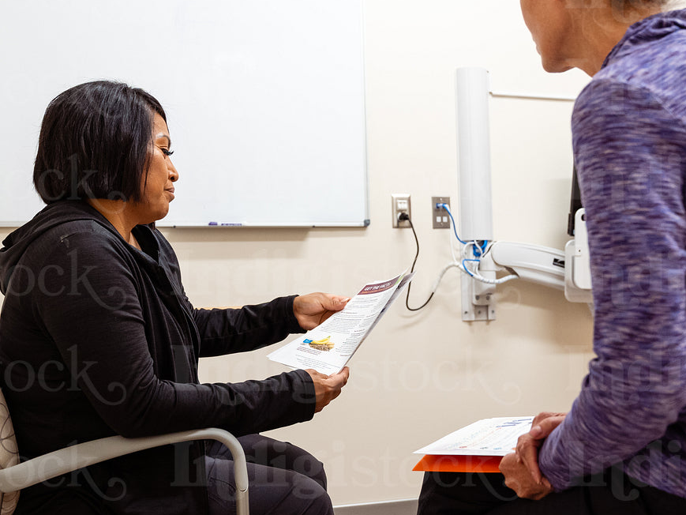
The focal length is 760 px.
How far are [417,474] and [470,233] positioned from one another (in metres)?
0.86

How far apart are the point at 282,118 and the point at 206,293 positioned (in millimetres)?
647

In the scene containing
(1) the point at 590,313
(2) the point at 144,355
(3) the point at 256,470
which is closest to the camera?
(2) the point at 144,355

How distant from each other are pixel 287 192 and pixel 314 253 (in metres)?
0.23

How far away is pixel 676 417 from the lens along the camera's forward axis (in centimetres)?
81

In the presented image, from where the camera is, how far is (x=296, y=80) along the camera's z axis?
2.59 meters

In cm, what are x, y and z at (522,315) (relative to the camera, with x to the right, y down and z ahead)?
(66, 21, 280)

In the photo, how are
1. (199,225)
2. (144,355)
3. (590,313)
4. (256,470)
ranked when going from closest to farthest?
(144,355), (256,470), (199,225), (590,313)

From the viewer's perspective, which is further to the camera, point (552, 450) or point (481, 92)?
point (481, 92)

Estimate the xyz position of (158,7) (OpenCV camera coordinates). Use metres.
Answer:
(-0.60, -0.82, 2.46)

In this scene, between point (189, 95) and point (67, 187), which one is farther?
point (189, 95)

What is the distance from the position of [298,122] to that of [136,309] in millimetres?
1491

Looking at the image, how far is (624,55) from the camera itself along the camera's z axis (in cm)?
87

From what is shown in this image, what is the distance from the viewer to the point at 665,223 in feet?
2.48

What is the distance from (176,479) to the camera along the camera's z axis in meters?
1.27

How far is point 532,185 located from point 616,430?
6.91ft

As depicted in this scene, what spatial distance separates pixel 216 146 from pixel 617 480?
1.89 m

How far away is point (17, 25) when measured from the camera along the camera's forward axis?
7.69ft

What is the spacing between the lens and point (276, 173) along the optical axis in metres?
2.56

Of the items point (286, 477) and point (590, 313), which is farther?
point (590, 313)

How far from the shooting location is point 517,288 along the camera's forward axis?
279 centimetres

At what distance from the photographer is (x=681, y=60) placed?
0.82 meters

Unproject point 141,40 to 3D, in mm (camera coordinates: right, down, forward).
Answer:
(-654, -704, 2445)
